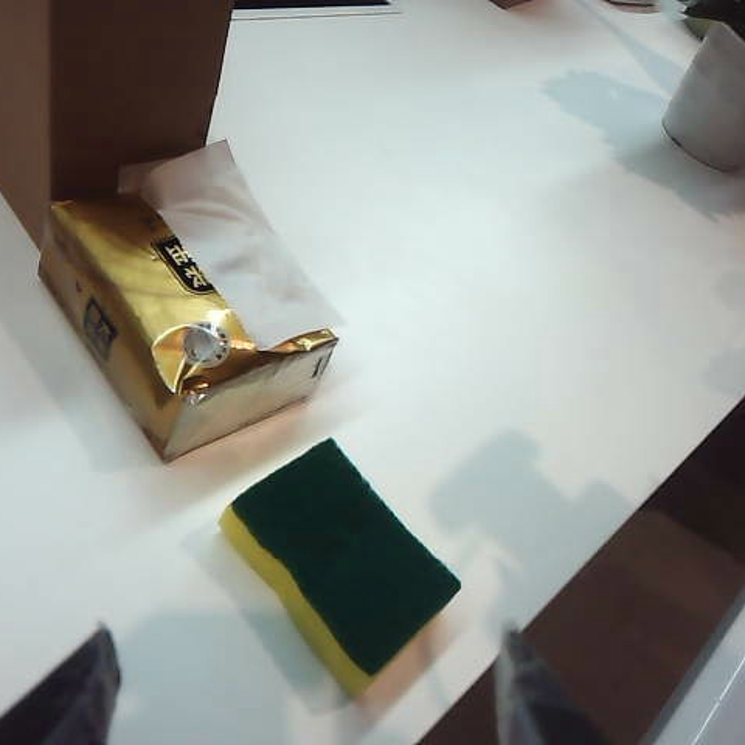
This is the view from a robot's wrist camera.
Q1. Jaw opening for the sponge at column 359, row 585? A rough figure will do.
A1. 7 cm

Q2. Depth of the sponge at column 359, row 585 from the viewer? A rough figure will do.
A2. 33 cm

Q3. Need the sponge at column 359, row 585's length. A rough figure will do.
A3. 10 cm

